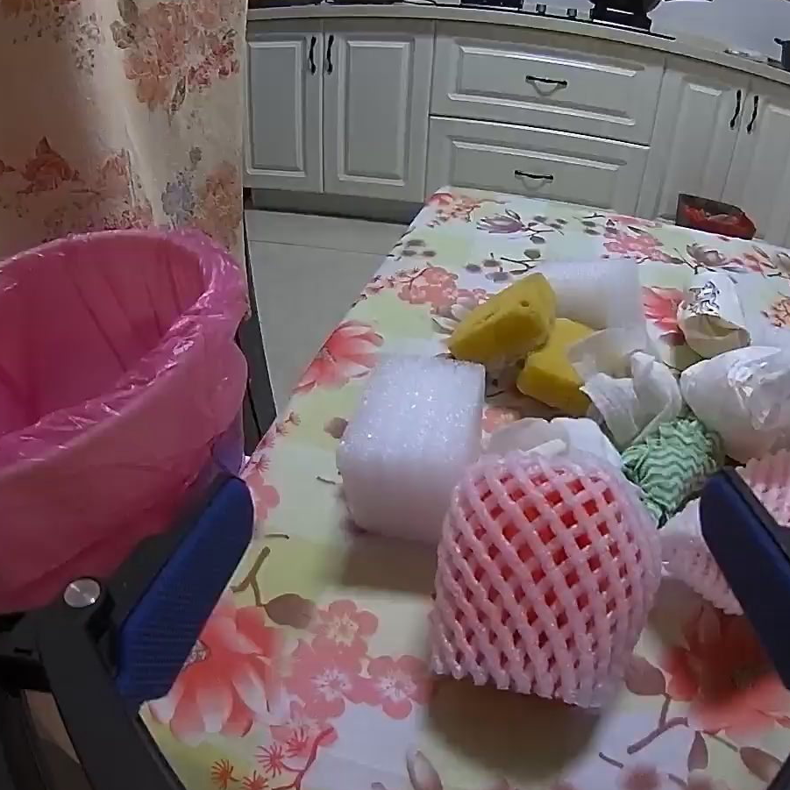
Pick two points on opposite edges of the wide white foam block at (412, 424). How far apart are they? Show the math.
True size ≈ 8.4 cm
Opposite edges: (393, 536), (425, 357)
Apparent size = √((425 − 393)² + (536 − 357)²) = 182 px
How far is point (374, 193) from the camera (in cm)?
185.6
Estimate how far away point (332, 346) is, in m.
0.35
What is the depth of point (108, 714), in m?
0.04
